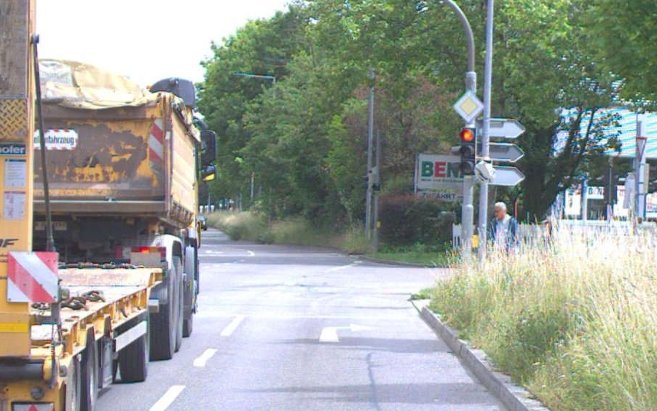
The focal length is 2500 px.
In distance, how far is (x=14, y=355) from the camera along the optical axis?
45.9ft

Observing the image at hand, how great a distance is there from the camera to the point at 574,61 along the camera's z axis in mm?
75524

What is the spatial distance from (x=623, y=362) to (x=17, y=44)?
15.5 feet

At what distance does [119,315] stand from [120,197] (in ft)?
26.0

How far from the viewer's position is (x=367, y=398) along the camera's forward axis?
67.8 feet

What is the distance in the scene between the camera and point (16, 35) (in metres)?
13.9

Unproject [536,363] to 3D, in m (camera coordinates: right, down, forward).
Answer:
(1.79, 1.34, 21.36)

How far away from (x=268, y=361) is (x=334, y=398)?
5.23 m

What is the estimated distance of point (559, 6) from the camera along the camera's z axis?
73547 mm

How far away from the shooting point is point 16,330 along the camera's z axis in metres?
14.0

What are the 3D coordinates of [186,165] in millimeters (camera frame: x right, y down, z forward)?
(-1423, -402, 24975)

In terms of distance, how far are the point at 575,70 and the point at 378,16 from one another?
617 centimetres

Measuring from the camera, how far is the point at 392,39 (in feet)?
256

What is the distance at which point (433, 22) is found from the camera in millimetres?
78253

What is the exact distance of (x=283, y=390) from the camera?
70.9ft

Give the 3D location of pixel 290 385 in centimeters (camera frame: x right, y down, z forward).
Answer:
(-33, 161, 2234)

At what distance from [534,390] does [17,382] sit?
262 inches
